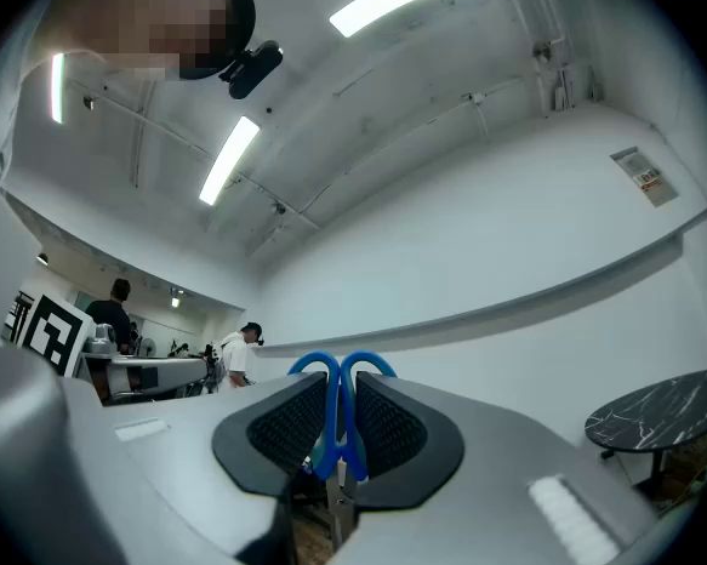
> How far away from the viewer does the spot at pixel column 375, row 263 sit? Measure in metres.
1.60 meters
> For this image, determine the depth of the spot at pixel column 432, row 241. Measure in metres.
1.33 meters
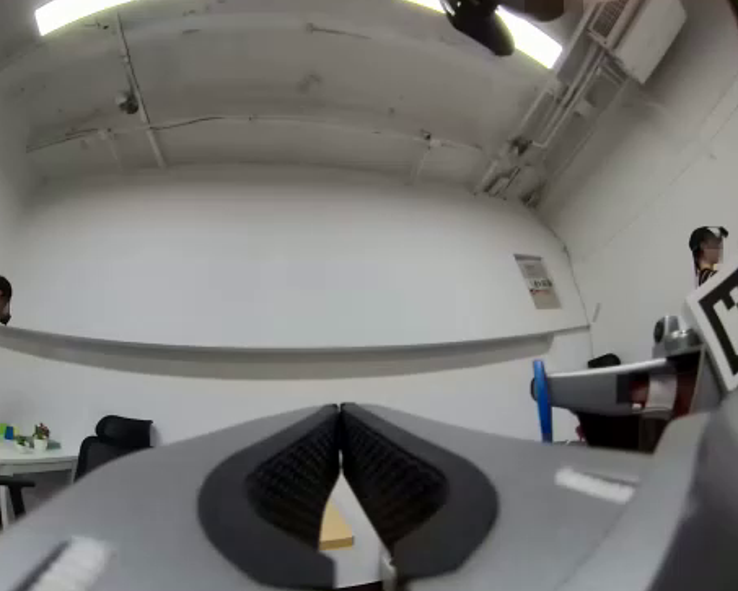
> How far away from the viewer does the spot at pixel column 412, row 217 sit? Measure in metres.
1.93 meters
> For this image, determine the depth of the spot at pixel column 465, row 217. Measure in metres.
2.15 meters
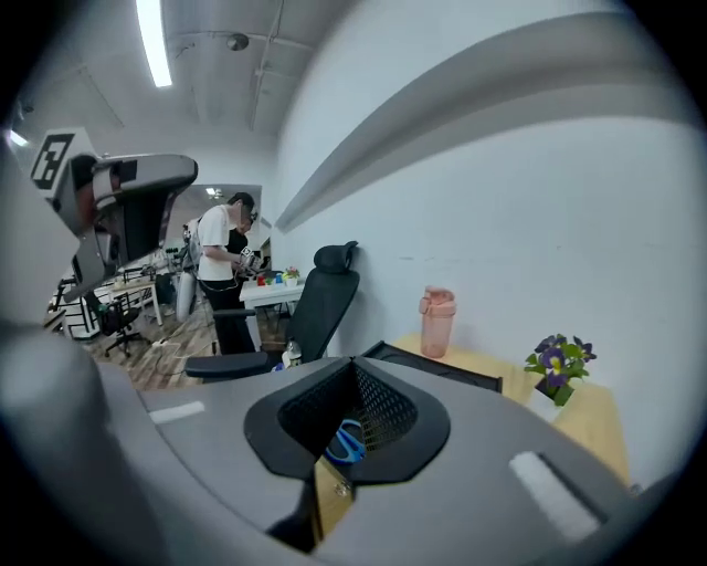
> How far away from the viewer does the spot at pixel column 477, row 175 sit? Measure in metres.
0.34 meters
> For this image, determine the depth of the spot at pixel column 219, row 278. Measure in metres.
1.01 meters
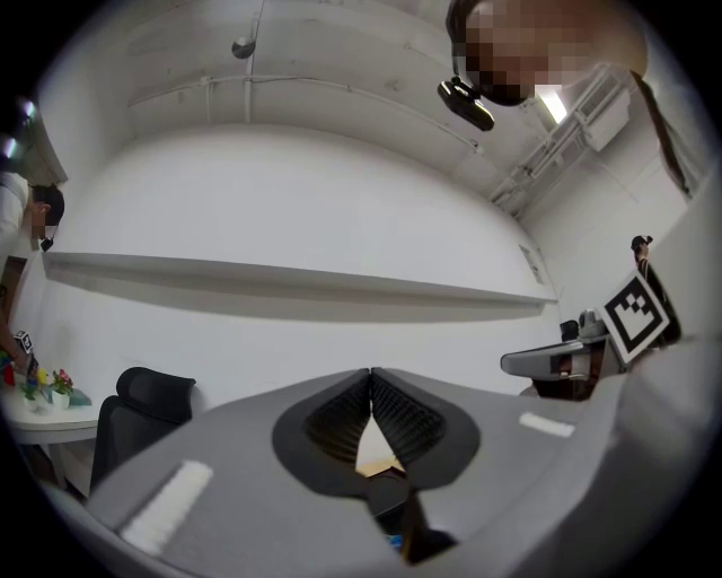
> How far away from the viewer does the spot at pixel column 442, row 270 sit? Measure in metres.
0.84 meters
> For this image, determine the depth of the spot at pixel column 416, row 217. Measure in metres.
0.99 meters
